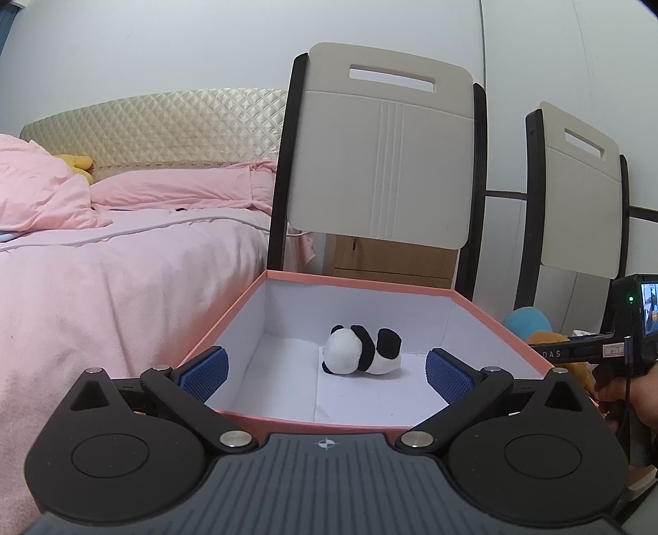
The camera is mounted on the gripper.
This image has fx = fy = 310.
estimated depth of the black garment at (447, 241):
no black garment visible
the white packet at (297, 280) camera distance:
white packet not found
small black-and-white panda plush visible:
yes
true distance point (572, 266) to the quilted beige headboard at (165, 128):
1.427 meters
